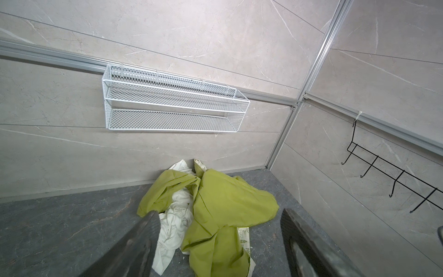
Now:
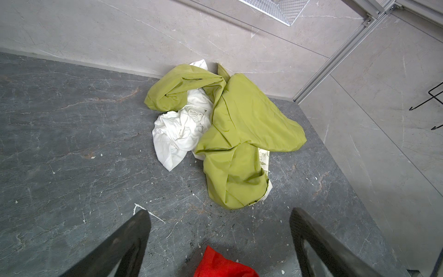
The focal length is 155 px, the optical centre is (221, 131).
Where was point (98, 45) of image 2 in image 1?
[99, 173]
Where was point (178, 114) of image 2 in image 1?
[165, 215]
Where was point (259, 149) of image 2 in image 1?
[239, 228]
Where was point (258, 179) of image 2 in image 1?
[240, 260]
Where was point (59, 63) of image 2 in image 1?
[67, 196]
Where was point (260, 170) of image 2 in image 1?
[241, 249]
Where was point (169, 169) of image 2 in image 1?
[161, 273]
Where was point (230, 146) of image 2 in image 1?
[210, 235]
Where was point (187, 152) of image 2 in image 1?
[176, 250]
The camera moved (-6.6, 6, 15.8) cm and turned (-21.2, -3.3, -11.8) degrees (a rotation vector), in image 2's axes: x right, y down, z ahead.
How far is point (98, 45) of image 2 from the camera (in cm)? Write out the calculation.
Same point in image 1: (99, 173)
Lens distortion: small, but non-square pixels can throw off triangulation
Depth by eye ≈ 43.6 cm
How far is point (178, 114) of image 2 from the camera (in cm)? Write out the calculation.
Same point in image 1: (165, 215)
Lens distortion: small, but non-square pixels can throw off triangulation
Depth by eye ≈ 43.6 cm
